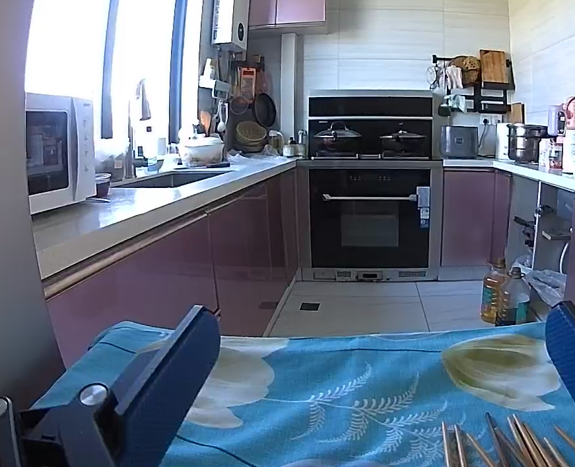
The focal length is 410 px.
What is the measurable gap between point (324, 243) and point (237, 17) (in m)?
1.570

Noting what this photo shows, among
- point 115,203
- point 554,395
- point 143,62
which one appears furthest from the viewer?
point 143,62

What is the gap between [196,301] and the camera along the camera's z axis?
108.4 cm

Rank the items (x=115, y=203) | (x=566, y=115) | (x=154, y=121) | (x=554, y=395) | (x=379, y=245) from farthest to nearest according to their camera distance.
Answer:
(x=379, y=245) → (x=154, y=121) → (x=566, y=115) → (x=115, y=203) → (x=554, y=395)

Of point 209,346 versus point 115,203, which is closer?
point 209,346

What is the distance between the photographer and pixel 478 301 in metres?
2.089

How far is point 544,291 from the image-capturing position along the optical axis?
1.485 meters

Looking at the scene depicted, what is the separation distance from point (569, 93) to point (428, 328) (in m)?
1.436

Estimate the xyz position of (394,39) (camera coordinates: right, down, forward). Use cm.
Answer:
(73.3, -140.7, 264.1)

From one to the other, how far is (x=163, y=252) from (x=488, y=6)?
2.889 meters

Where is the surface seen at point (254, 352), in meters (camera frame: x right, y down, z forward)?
(-0.037, 0.121, 0.404)

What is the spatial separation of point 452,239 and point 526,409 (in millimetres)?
2243

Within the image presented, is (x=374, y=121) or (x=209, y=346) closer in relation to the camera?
(x=209, y=346)

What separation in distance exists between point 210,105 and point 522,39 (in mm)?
2133

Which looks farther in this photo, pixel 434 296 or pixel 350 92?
pixel 350 92

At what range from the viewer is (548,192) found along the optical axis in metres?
1.544

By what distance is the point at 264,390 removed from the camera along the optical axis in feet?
1.166

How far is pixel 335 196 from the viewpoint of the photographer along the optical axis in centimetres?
243.9

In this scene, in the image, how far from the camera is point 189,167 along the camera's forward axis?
1.951 meters

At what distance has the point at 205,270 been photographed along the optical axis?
1155 mm

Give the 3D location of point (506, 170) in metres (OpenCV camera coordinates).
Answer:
(1.155, -0.327, 1.924)

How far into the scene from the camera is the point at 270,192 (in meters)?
2.013

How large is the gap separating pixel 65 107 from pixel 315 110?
218.1cm
